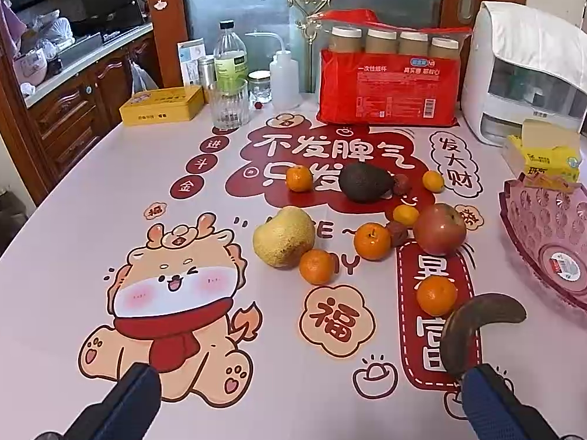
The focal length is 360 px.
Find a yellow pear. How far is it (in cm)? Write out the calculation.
Location: (287, 234)
Endpoints: (260, 258), (311, 219)
Size in pixels = √((311 - 260)² + (258 - 219)²) = 64 px
Actual size ≈ 7.2 cm
Depth = focal length · actual size / size in pixels = 360 · 7.2 / 64 = 40.5 cm
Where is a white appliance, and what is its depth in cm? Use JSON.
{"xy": [534, 65], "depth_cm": 46.2}
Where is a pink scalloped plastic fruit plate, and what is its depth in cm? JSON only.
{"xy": [579, 247], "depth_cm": 44.0}
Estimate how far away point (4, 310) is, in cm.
38.2
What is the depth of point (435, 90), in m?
0.61
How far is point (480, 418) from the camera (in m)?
0.09
